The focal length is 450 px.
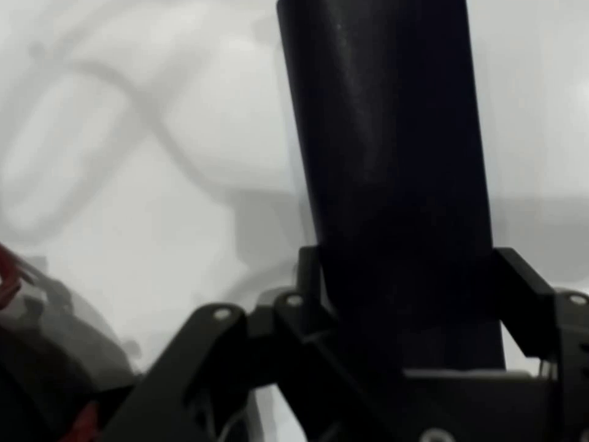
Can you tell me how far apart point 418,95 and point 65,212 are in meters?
0.154

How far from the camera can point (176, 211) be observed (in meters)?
0.189

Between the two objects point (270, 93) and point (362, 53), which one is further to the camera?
point (270, 93)

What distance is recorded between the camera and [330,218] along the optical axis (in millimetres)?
146

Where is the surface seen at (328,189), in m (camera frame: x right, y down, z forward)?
(0.011, -0.010, 0.143)

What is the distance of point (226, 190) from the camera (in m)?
0.184

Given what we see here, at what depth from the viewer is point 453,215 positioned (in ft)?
0.457

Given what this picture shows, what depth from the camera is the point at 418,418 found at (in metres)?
0.072

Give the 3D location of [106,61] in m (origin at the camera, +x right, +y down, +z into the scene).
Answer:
(-0.074, -0.063, 0.183)

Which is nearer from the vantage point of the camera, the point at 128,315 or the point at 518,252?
the point at 518,252

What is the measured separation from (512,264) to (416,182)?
0.043 metres

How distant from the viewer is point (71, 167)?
0.638ft

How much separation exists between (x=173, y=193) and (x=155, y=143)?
0.021 meters

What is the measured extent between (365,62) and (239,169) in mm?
71

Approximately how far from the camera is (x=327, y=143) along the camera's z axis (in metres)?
0.139

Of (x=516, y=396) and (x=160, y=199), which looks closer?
(x=516, y=396)

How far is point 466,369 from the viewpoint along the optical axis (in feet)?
0.487
